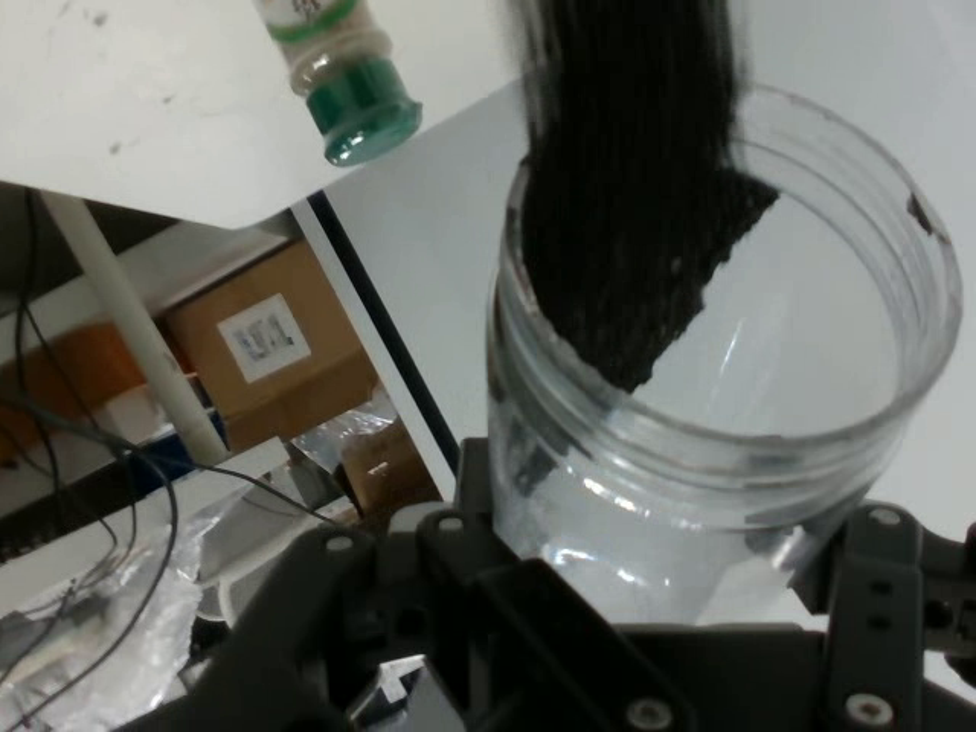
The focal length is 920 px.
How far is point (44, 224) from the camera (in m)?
1.181
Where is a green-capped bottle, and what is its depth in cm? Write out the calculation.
Position in the image: (340, 75)
Opposite edges: (292, 90), (390, 43)
Span in the image = sqrt((390 - 292)^2 + (90 - 43)^2) = 109 px
Real span: about 3.7 cm
Depth = focal length * real span / span in the image = 920 * 3.7 / 109 = 31.2 cm
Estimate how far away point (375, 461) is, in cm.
163.8
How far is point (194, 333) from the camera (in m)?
1.256
